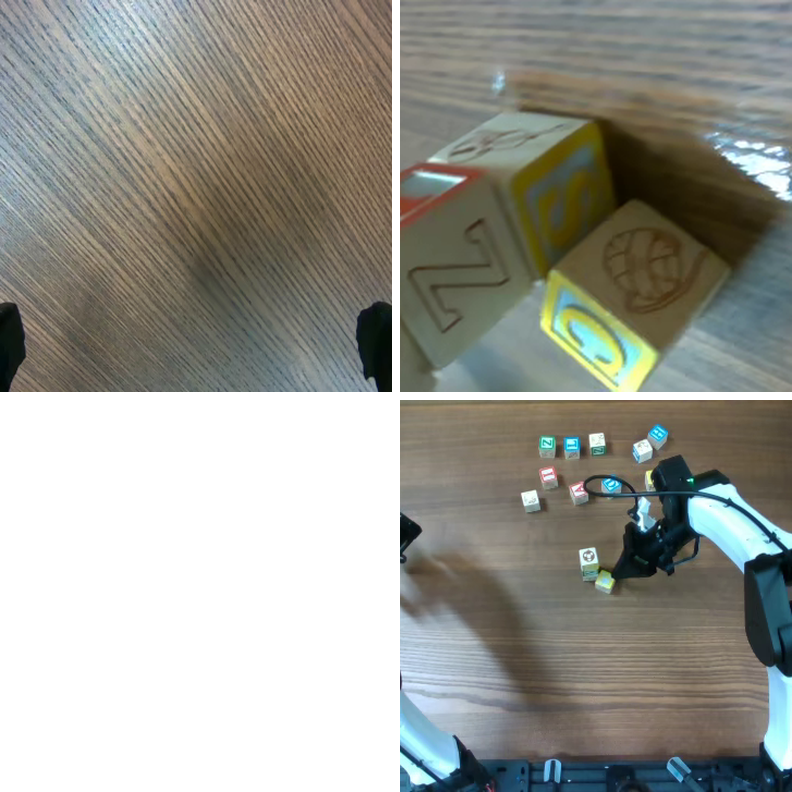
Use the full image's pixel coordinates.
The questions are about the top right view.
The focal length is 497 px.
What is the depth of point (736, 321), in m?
0.12
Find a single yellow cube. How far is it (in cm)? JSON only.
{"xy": [632, 301], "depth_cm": 10.3}
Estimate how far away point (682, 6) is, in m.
0.09
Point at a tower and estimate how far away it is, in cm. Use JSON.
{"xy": [412, 263], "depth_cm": 9.0}
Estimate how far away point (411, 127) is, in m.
0.18
